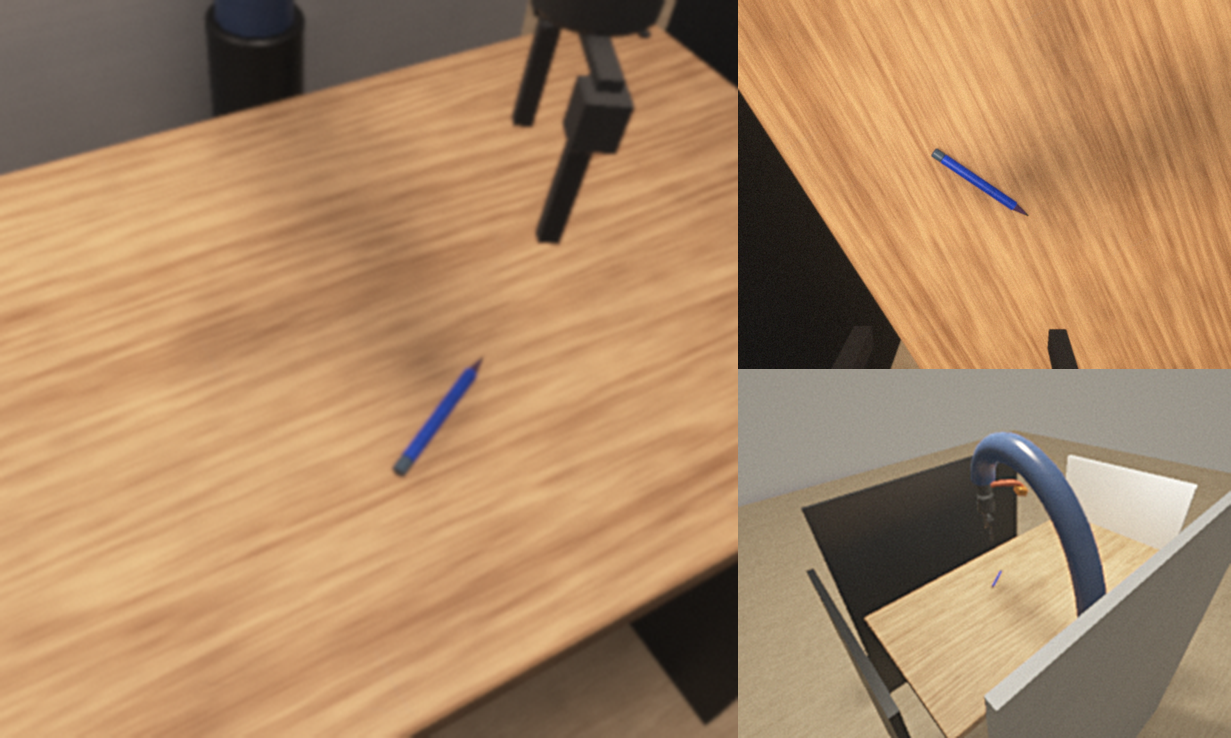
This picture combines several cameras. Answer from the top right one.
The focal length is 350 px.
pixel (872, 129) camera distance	328 mm
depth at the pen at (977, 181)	330 mm
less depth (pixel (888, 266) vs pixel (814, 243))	pixel (888, 266)
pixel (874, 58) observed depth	313 mm
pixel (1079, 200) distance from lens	343 mm
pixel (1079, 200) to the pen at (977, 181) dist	102 mm
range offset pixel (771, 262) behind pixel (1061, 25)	425 mm
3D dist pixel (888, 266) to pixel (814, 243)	616 mm
